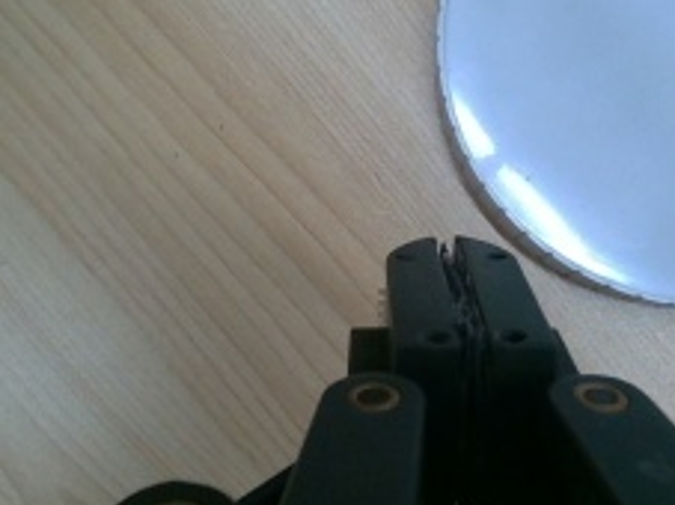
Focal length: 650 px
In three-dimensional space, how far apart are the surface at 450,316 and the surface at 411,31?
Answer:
~6.1 inches
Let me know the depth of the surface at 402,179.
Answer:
~8.5 inches
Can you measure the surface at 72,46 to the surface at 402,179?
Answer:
~4.9 inches
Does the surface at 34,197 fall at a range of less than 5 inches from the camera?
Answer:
no
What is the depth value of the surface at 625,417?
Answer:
~2.6 inches
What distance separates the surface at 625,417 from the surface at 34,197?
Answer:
~8.5 inches
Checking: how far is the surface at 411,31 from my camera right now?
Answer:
~8.6 inches
